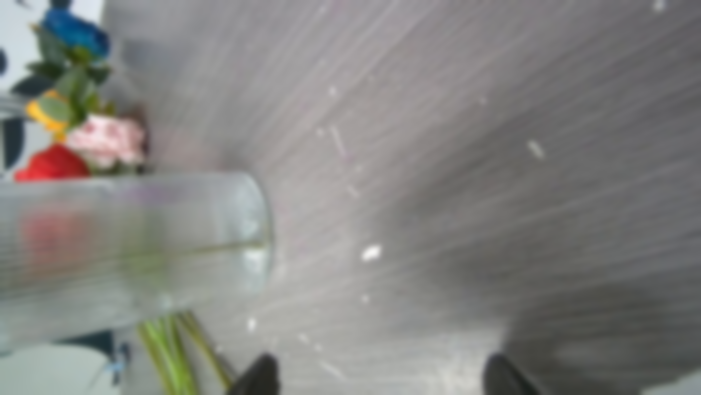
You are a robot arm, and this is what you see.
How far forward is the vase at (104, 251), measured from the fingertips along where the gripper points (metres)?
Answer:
Roughly 0.052 m.
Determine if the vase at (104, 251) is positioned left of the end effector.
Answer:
Yes.
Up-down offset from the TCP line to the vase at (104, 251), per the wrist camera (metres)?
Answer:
0.007 m up.
